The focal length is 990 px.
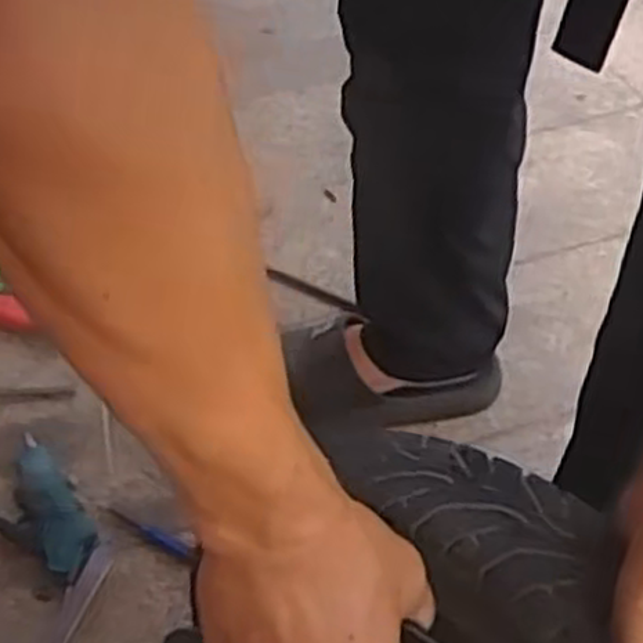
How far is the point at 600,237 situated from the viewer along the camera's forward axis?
3.430 feet

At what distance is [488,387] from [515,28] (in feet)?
1.21

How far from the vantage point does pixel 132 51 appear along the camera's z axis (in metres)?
0.24

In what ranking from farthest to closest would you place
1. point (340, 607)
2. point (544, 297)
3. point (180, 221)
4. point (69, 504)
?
point (544, 297)
point (69, 504)
point (340, 607)
point (180, 221)

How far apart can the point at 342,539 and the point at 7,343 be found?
27.54 inches

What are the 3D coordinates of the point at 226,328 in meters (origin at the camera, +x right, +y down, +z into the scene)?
(-0.028, 0.002, 0.286)

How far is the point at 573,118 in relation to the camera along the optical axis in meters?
1.21

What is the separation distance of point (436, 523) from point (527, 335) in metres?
0.56

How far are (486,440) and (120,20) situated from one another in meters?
0.69

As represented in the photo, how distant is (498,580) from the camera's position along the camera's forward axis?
40.6cm

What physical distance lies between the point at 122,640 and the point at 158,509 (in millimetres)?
121

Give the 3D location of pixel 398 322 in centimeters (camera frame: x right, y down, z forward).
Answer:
(5.9, 0.2, 76.4)

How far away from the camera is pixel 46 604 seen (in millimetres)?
773

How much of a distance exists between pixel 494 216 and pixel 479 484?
0.38 meters

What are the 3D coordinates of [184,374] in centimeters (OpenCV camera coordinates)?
(-4.0, 1.6, 28.8)

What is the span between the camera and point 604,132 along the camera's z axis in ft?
3.90

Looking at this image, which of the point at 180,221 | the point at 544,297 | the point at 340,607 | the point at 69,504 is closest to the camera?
the point at 180,221

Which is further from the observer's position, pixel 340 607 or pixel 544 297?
pixel 544 297

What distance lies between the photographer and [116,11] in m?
0.24

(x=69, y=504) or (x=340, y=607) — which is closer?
(x=340, y=607)

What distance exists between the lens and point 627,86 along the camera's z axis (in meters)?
1.22

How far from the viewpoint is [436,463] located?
0.45m
